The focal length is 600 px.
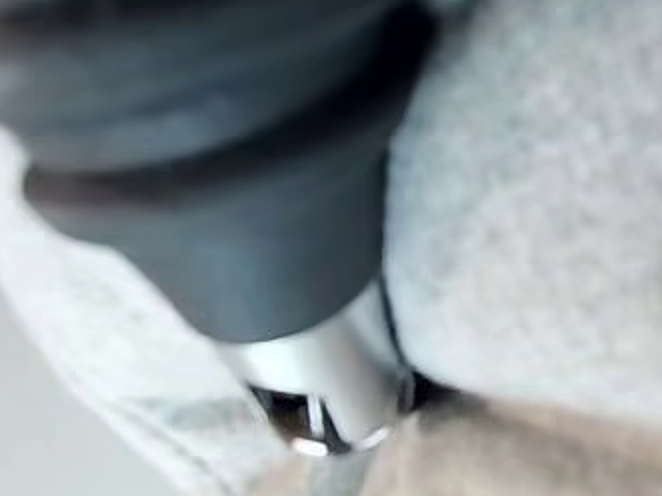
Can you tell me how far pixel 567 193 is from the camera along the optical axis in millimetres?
59

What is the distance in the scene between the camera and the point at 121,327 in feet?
0.329

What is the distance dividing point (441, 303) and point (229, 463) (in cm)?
6.4

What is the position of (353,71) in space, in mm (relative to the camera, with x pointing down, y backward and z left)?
(-18, -63, -2)

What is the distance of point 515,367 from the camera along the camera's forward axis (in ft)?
0.224

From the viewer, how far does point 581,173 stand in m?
0.057

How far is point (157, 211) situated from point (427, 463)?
0.050 metres

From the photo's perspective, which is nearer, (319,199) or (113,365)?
(319,199)

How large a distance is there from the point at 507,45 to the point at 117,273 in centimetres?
6.6

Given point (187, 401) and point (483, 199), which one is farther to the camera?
point (187, 401)

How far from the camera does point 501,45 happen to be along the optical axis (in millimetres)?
60

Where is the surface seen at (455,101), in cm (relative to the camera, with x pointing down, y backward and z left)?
(-1.6, -6.5, -1.4)

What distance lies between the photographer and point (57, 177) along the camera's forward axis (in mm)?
65

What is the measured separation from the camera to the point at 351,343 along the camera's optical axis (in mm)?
76

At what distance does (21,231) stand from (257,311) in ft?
0.140

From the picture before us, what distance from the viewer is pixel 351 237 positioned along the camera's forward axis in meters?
0.070

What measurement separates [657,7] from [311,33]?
0.102 ft

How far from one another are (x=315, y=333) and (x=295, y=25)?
3.6 centimetres

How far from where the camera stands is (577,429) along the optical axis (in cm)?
6.8

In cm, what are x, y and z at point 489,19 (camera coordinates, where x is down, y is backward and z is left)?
(-2.3, -6.0, -1.6)
